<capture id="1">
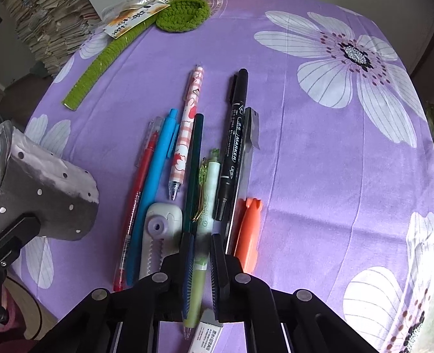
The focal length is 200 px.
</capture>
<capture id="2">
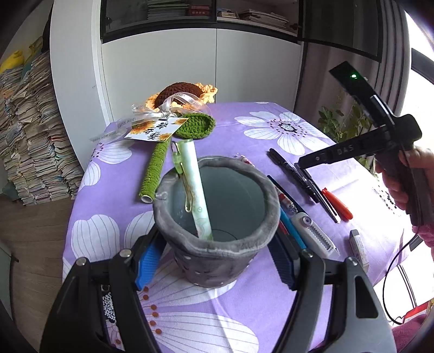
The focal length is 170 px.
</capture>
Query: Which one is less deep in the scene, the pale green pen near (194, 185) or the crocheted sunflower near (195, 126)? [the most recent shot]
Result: the pale green pen
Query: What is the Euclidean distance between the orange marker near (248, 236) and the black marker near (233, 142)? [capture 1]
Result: about 6.5 cm
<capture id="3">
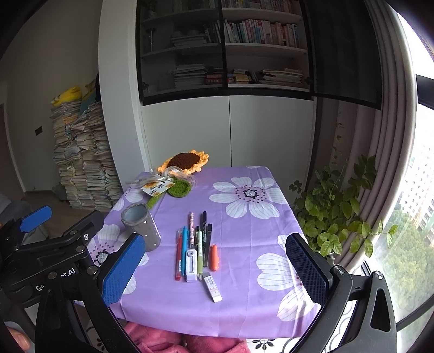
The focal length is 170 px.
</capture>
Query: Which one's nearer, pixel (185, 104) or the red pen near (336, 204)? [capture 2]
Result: the red pen near (336, 204)
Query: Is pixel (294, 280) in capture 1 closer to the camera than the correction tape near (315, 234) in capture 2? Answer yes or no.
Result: yes
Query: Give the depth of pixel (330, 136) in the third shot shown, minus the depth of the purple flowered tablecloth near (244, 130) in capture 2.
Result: 42.1 cm
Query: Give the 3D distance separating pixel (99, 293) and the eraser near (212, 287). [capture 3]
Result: about 26.5 cm
